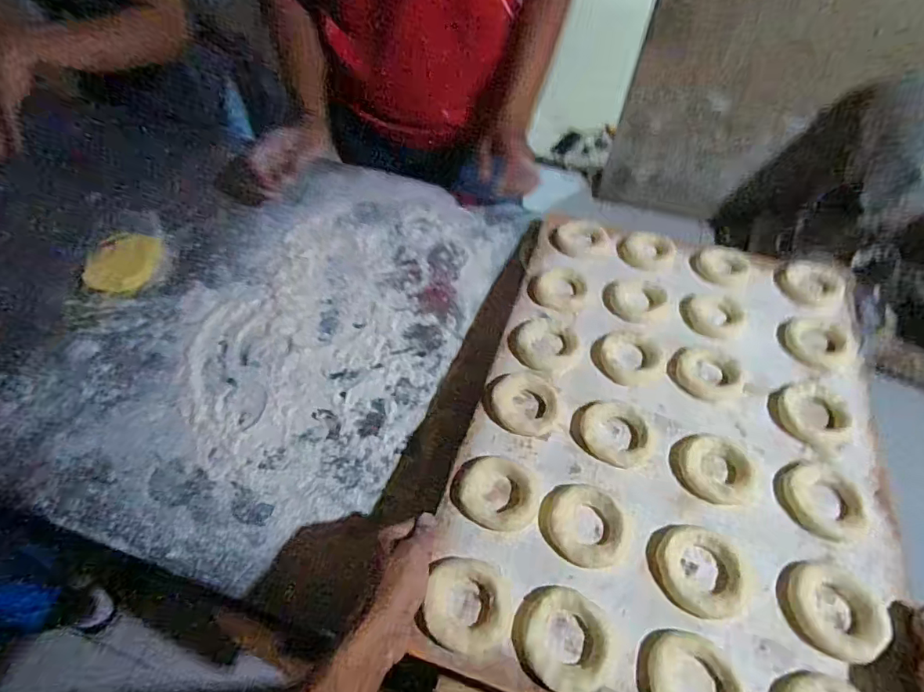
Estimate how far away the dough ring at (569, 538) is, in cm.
45.9
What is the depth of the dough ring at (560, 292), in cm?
64.1
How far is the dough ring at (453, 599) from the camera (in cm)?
42.4
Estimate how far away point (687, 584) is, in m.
0.427
